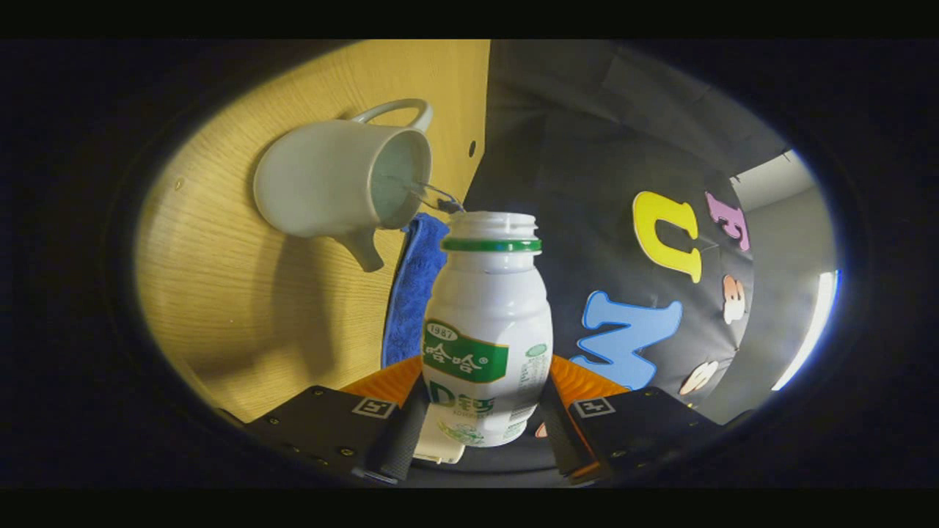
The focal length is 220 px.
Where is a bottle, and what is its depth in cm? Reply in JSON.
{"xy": [487, 345], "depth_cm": 7.8}
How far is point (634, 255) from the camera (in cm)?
50.5
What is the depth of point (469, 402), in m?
0.087
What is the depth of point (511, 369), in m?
0.084
